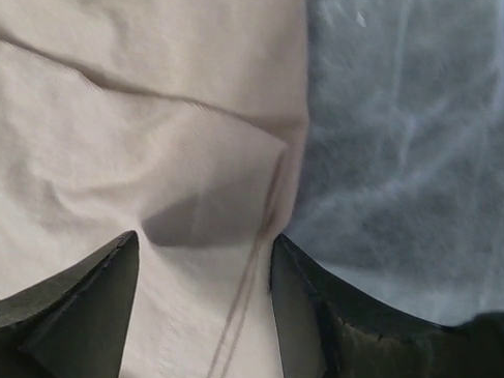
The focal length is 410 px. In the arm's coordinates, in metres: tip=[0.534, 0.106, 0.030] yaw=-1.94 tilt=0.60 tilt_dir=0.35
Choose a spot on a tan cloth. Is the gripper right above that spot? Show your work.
Tan cloth: at (79, 94)
Spot straight below the gripper: (214, 228)
Offset right in the image ≈ -0.056 m
Offset up in the image ≈ 0.047 m
Image right, in the arm's axes = (cos(yaw), sin(yaw)) = (cos(-1.94), sin(-1.94)) = (-0.361, -0.933)
Image up, in the arm's axes = (-sin(yaw), cos(yaw)) = (0.933, -0.361)
Move = offset right × image right + offset up × image up = -0.056 × (-0.361, -0.933) + 0.047 × (0.933, -0.361) = (0.064, 0.035) m
Target = tip + move = (0.534, 0.106) + (0.064, 0.035) = (0.598, 0.141) m
Distance to move = √(0.064² + 0.035²) = 0.073 m
Lined up (within 0.02 m)? 0.073 ≥ 0.02, so no
